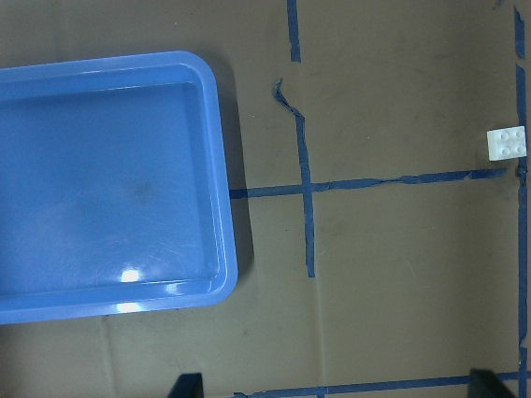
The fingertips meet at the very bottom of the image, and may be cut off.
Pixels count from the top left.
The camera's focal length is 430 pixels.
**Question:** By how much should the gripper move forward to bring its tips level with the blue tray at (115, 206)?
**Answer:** The remaining forward travel before the fingers are even with the blue tray at (115, 206) is 33.0 cm.

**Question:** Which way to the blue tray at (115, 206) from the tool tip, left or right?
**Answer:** In this image, the blue tray at (115, 206) sits on the gripper's left.

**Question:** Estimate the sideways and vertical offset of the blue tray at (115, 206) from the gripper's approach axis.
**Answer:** The sideways and vertical offset from the gripper's axis to the blue tray at (115, 206) is 22.0 cm to the left and 4.2 cm up.

